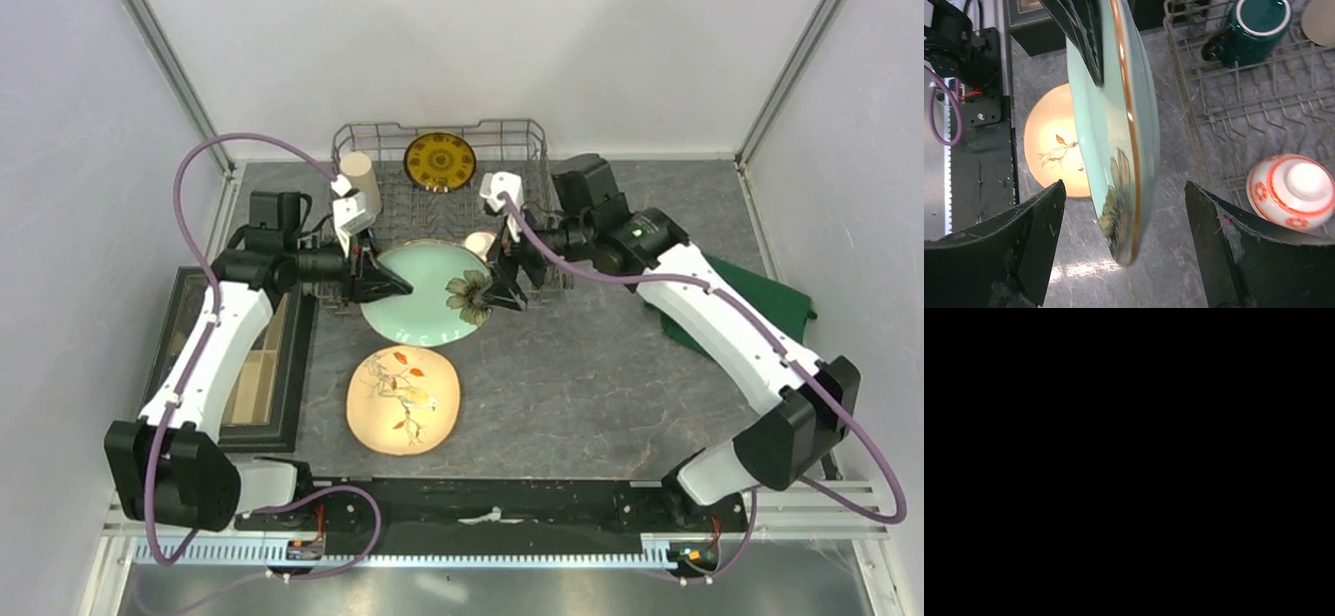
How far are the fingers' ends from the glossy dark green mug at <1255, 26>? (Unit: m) 0.323
